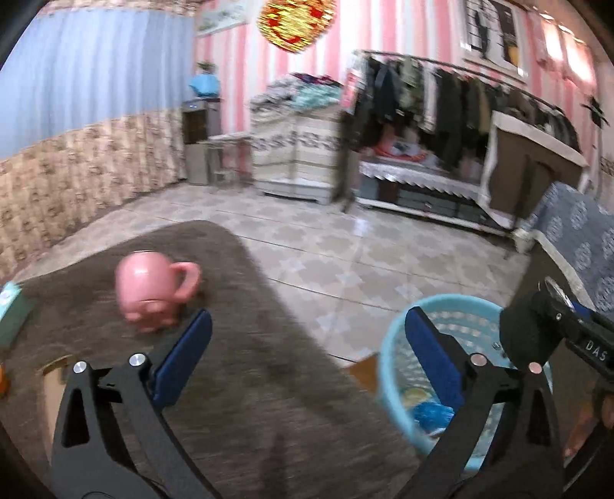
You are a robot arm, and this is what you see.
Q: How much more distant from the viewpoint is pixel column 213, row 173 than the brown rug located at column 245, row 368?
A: 2.24m.
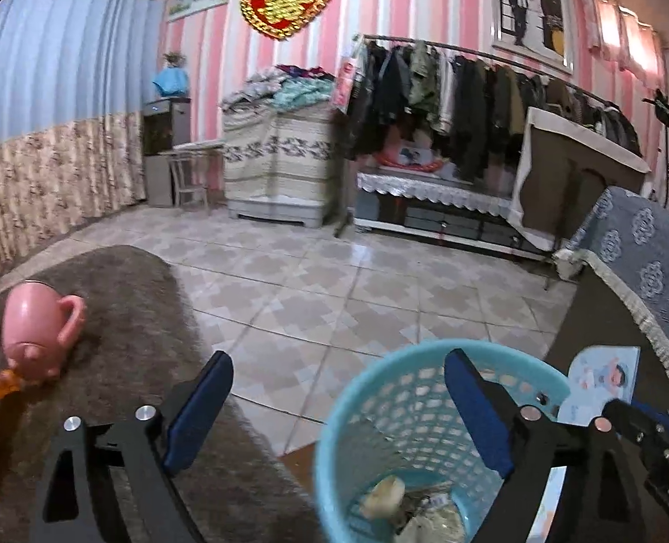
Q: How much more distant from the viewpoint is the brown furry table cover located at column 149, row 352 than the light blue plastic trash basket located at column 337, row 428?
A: 0.03m.
